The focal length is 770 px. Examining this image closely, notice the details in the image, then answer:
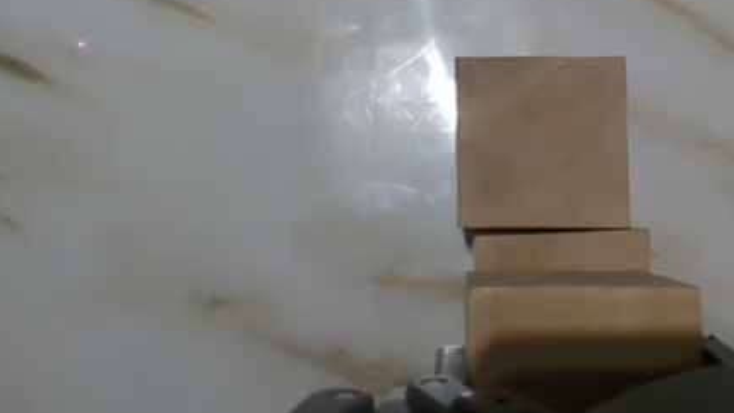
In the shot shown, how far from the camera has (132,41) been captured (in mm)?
334

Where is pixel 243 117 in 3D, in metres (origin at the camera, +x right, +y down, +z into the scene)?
(-0.051, -0.037, 0.328)

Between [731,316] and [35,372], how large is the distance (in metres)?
0.286

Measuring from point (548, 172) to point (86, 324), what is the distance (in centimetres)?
20.3

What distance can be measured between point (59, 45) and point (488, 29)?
180mm

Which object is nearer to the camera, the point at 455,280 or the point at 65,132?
the point at 455,280

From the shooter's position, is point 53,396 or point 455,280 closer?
point 455,280

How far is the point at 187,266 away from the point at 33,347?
0.234ft

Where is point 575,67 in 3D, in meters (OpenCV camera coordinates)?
(0.070, -0.047, 0.253)

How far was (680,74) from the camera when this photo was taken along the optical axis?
306mm

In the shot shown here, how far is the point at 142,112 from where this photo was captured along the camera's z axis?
1.094 feet

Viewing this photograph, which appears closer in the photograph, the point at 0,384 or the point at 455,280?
the point at 455,280

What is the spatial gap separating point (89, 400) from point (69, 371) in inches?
0.58

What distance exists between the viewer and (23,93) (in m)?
0.340

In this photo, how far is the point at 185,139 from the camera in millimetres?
331

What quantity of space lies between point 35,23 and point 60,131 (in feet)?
0.154

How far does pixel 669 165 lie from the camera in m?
0.306

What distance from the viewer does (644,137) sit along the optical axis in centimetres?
30.7

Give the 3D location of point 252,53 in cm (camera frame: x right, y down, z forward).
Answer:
(-4.8, -6.4, 32.8)

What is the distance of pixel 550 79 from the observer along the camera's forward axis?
25.4cm

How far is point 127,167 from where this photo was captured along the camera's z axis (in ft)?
1.097
